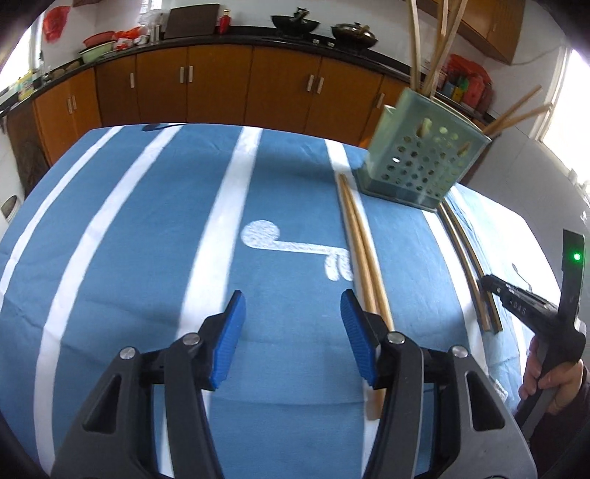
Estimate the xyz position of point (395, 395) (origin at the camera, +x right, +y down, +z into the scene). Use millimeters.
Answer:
(29, 45, 49)

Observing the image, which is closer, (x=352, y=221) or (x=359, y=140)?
(x=352, y=221)

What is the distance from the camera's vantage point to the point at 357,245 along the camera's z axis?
8.22 inches

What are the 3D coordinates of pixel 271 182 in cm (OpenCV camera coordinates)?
(-2.5, -6.5, 24.6)

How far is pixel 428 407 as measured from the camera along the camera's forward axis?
11.9cm

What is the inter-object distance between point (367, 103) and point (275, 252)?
4.434ft

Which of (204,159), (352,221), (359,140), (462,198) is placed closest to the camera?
(352,221)

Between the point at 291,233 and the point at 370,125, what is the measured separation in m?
1.378

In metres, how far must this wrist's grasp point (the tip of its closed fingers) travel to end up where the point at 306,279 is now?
0.049

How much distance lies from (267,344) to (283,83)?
1.324m

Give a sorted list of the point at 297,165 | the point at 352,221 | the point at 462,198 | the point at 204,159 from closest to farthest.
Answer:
1. the point at 352,221
2. the point at 204,159
3. the point at 297,165
4. the point at 462,198

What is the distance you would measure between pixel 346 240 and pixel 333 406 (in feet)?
0.480

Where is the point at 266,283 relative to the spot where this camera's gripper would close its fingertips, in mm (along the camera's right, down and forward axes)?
(-21, -2, 38)

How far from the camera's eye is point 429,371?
6.3 centimetres

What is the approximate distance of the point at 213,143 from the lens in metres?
0.278

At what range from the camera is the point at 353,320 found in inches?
3.83

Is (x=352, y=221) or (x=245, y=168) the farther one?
(x=245, y=168)

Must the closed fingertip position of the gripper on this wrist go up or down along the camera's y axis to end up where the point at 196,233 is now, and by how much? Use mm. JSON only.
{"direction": "up", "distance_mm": 41}

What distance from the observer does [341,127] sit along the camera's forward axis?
1.287 m

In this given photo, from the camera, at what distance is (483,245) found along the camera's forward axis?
27.6 cm

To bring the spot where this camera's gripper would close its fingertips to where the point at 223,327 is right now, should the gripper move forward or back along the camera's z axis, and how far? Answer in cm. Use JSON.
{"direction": "back", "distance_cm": 4.5}

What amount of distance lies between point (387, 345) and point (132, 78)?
1.689m

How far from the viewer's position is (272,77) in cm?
102.3

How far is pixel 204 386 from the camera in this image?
0.204ft

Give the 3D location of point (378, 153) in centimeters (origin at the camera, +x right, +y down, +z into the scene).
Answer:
(9.8, -10.1, 23.8)

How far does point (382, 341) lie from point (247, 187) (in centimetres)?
20.1

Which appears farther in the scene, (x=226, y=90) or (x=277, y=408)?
(x=226, y=90)
